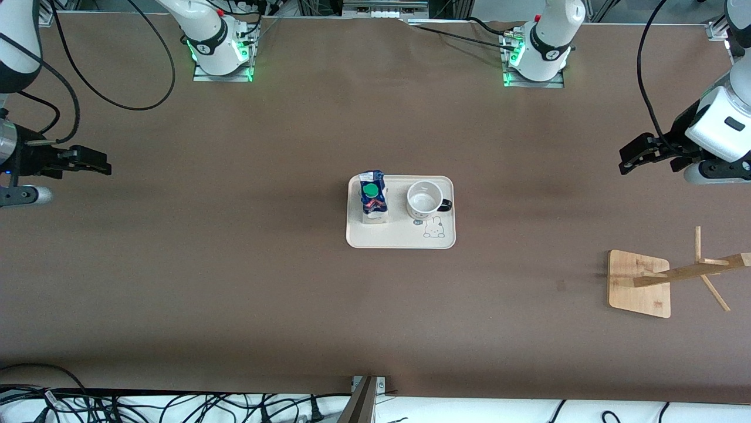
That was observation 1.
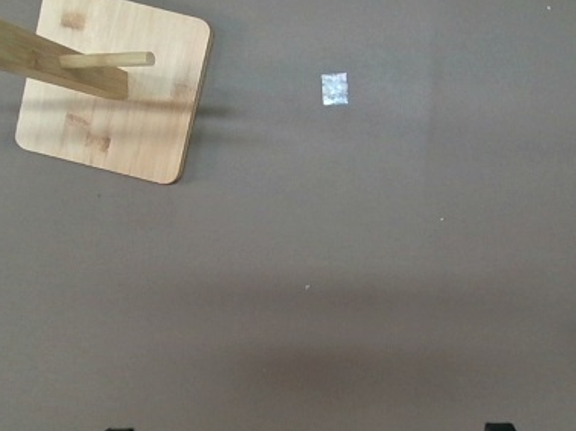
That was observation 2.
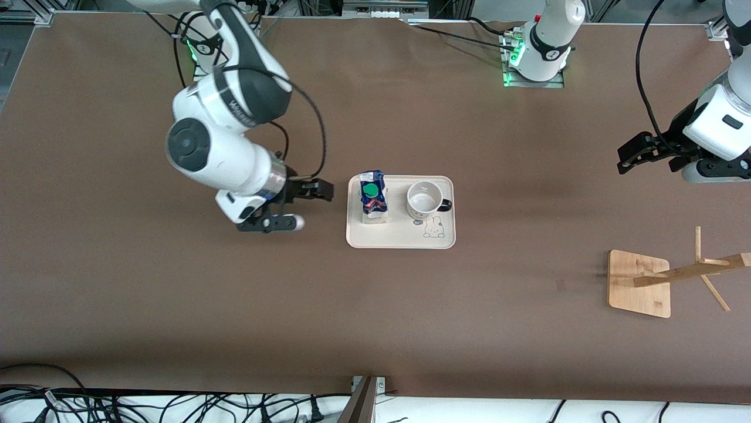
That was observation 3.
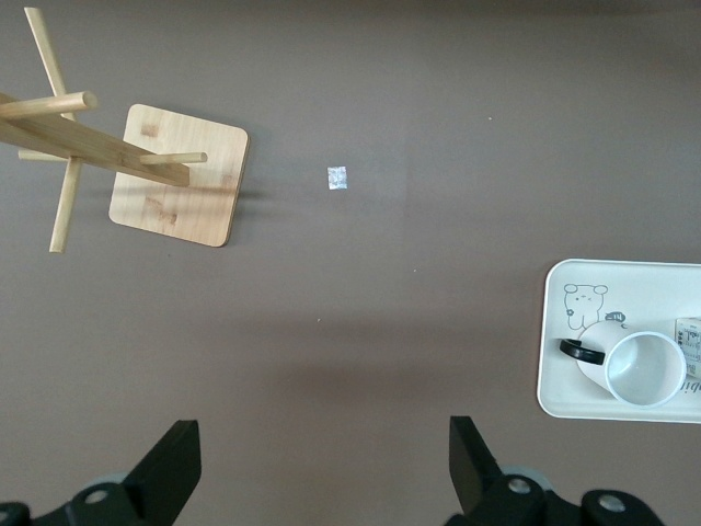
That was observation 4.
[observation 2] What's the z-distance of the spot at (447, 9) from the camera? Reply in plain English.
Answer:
Roughly 54.5cm from the viewpoint.
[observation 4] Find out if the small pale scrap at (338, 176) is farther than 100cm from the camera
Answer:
nope
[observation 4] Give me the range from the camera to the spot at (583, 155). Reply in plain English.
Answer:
Roughly 56.3cm.
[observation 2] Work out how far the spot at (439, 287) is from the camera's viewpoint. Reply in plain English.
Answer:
About 56.5cm from the camera.
